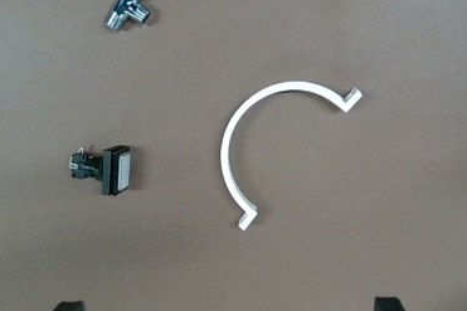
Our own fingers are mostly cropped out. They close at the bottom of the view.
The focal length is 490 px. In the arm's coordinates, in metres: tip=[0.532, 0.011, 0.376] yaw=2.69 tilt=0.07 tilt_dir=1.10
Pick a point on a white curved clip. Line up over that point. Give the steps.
White curved clip: pixel (242, 118)
Spot straight below the gripper: (254, 128)
Error right in the picture: about -0.013 m
Error up in the picture: about 0.010 m
Picture right, in the arm's axes = (cos(yaw), sin(yaw)) = (cos(2.69), sin(2.69)) = (-0.900, 0.436)
Picture up, in the arm's axes = (-sin(yaw), cos(yaw)) = (-0.436, -0.900)
Move = error right * picture right + error up * picture up = -0.013 * (-0.900, 0.436) + 0.010 * (-0.436, -0.900) = (0.007, -0.015) m
New position = tip + move = (0.532, 0.011) + (0.007, -0.015) = (0.539, -0.004) m
Distance to move = sqrt(0.007^2 + (-0.015)^2) = 0.017 m
Lined up to begin with (within 0.02 m)? 0.017 < 0.02, so yes
